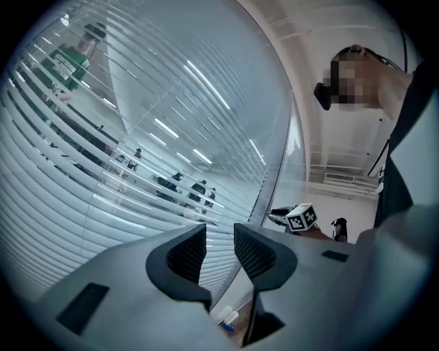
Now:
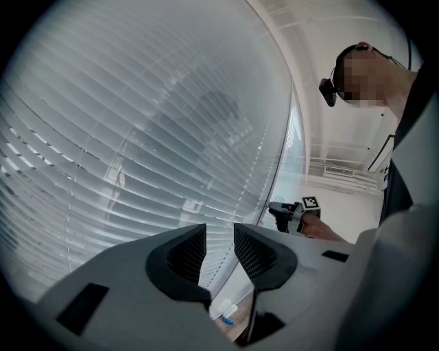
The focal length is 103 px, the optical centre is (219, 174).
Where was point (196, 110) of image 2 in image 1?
[199, 118]
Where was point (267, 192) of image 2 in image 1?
[268, 199]
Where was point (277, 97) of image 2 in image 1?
[276, 105]
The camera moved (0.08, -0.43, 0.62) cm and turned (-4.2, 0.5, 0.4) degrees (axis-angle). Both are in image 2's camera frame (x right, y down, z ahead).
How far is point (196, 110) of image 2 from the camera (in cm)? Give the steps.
Match in image 1: (199, 118)
Lens distortion: too large to triangulate
Depth by eye: about 18.1 cm
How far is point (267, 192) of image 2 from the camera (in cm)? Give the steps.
Match in image 1: (268, 199)
Lens distortion: small
With the camera's turn undone = (268, 199) rotated by (4.2, -0.5, -0.4) degrees = (266, 191)
Parallax in x = 266 - 267 = -1 px, too small to triangulate
Depth by eye: about 44.1 cm
